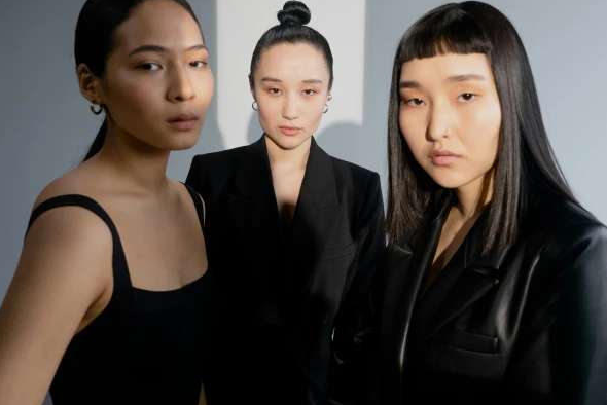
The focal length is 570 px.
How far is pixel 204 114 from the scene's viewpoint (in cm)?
88

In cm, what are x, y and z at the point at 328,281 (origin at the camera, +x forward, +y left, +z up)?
(141, -6, -19)

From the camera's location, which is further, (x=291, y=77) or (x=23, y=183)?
(x=23, y=183)

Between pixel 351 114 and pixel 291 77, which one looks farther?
pixel 351 114

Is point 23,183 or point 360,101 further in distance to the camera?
point 23,183

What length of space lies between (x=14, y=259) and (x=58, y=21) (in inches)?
45.0

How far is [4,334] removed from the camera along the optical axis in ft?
2.28

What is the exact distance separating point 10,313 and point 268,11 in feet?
5.75

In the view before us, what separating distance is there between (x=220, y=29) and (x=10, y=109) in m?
1.10

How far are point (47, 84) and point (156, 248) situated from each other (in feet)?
6.62

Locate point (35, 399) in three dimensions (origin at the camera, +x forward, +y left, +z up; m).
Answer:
(0.71, 0.33, -0.24)

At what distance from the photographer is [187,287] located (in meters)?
0.91

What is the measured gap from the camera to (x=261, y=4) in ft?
7.23

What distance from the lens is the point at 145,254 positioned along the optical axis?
2.80 ft

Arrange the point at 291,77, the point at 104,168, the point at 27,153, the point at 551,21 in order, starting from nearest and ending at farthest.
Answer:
the point at 104,168 → the point at 291,77 → the point at 551,21 → the point at 27,153

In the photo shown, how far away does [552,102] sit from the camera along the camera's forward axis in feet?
6.64

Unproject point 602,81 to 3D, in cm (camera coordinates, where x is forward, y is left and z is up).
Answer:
(197, -106, 43)

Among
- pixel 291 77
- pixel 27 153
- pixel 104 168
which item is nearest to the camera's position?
pixel 104 168

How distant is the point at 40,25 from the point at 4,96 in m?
0.37

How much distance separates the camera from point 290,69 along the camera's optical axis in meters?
1.39

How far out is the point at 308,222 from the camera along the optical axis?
1440 mm

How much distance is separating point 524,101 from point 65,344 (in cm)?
74

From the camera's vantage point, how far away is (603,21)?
1948 mm
